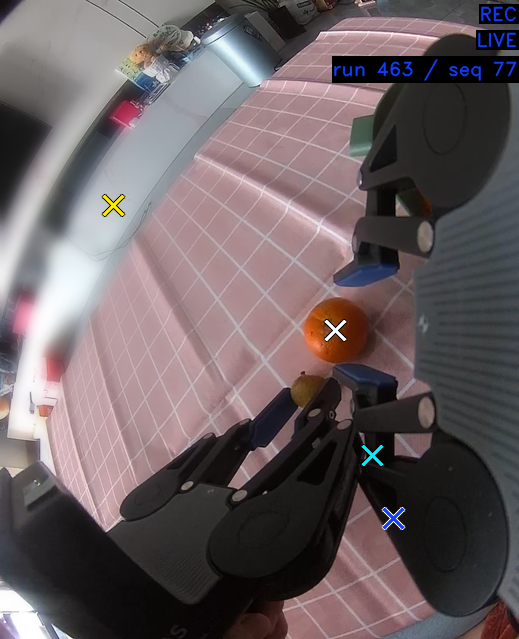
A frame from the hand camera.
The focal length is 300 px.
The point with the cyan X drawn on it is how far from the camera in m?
0.085 metres
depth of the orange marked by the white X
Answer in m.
0.182 metres
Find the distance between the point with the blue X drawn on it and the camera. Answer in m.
0.063 metres
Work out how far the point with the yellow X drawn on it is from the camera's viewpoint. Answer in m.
1.348 metres
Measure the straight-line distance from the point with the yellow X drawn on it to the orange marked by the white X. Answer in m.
1.586 metres
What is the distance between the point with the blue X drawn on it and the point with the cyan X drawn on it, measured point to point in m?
0.024 metres
